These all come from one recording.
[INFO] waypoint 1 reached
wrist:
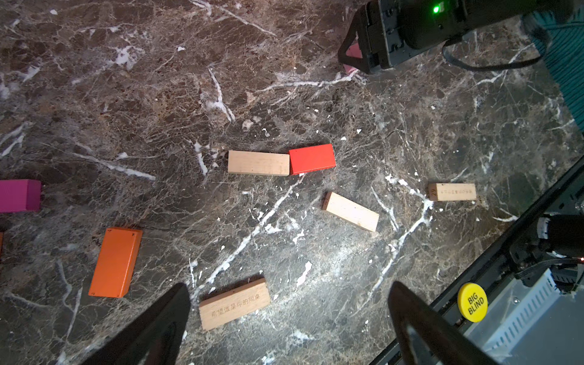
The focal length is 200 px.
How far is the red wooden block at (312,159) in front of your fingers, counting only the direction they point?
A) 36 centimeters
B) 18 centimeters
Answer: B)
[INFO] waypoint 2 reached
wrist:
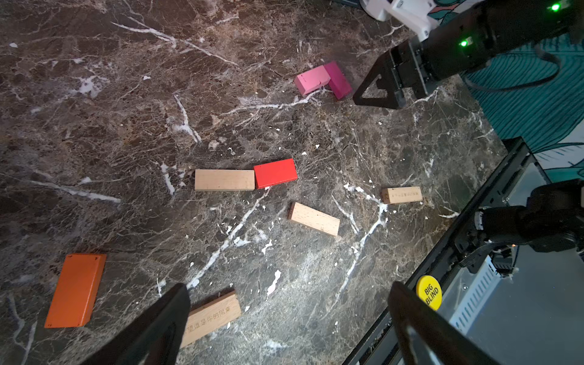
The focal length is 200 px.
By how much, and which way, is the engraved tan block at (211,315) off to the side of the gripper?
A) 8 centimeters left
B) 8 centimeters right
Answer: A)
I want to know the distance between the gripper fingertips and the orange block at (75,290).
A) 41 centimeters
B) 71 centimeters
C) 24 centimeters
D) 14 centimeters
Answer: C)
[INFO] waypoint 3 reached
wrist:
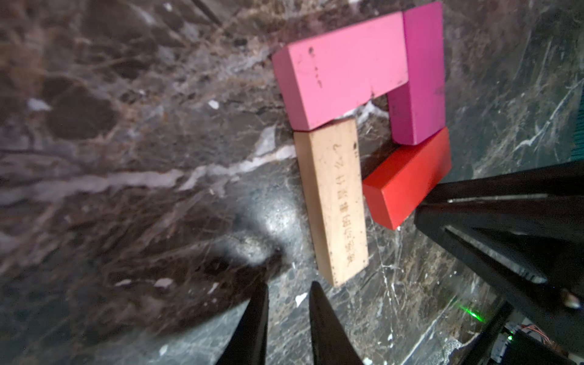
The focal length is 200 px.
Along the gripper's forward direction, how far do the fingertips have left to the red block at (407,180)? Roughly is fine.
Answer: 4 centimeters
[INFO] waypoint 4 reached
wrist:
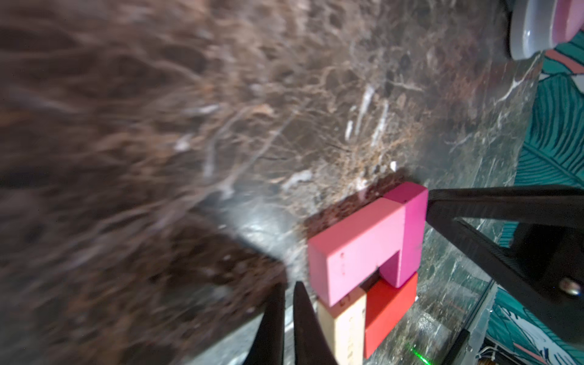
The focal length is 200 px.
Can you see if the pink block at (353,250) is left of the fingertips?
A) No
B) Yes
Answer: A)
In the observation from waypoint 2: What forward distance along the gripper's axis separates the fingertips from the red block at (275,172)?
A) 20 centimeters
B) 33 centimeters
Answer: A)
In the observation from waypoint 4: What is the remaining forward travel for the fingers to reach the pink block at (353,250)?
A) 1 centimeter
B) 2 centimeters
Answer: A)
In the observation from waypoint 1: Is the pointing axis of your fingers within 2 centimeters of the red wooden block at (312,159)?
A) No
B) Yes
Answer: A)
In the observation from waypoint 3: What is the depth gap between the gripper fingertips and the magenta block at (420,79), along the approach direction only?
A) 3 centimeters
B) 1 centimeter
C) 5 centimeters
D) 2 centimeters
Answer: C)
